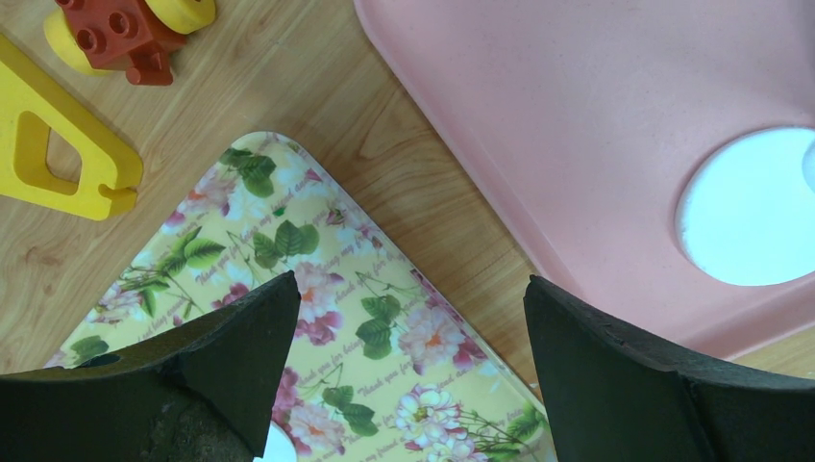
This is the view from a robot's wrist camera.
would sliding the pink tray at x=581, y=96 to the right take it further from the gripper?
Yes.
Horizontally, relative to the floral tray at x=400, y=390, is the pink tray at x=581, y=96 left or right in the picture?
Right.
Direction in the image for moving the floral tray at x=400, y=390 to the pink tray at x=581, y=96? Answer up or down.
Up.
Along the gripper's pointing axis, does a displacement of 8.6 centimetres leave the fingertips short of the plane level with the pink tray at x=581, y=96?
No.
